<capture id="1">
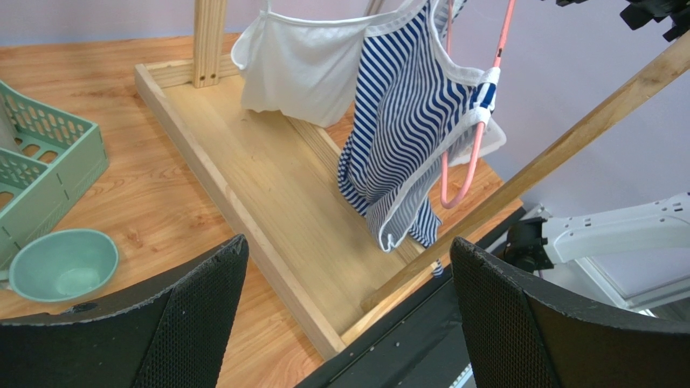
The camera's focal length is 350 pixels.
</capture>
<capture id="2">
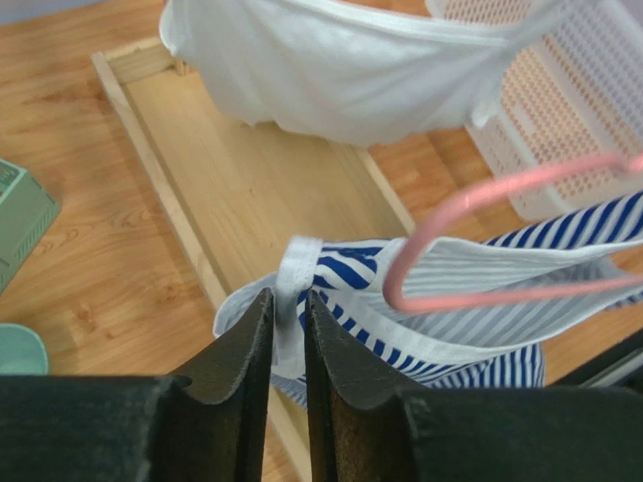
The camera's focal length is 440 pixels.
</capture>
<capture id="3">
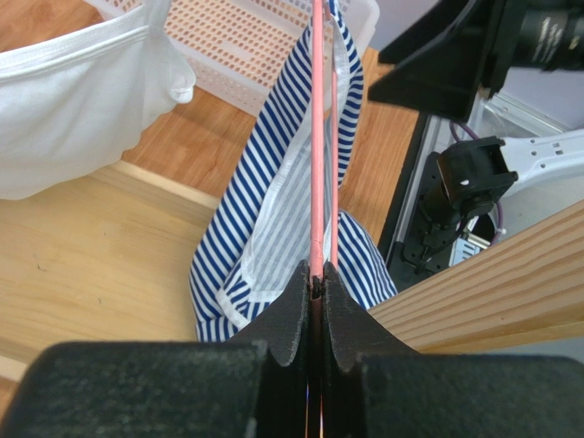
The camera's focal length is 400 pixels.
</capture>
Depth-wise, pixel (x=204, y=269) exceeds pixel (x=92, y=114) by 0.119 m.
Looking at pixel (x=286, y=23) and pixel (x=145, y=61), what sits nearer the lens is pixel (x=145, y=61).
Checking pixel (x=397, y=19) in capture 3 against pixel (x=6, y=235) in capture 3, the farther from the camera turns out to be pixel (x=397, y=19) in capture 3.
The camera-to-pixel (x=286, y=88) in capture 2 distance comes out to 0.338 m.
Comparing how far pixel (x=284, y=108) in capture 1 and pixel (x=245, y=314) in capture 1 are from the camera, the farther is pixel (x=284, y=108) in capture 1.
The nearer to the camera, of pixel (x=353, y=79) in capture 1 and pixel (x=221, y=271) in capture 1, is pixel (x=221, y=271) in capture 1.
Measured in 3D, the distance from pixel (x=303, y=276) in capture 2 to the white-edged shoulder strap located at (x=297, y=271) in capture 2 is 0.003 m.
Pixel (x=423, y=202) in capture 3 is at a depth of 0.563 m.
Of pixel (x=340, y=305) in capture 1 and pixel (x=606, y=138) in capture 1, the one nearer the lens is pixel (x=340, y=305) in capture 1.
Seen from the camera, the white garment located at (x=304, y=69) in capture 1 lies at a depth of 0.470 m.
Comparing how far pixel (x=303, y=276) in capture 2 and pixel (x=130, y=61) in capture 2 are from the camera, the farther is pixel (x=130, y=61) in capture 2.
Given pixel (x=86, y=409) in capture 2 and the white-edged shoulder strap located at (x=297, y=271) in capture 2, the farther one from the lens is the white-edged shoulder strap located at (x=297, y=271) in capture 2.
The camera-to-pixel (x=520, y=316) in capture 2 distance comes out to 0.206 m.
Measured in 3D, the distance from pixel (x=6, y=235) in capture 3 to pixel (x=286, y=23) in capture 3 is 0.502 m.
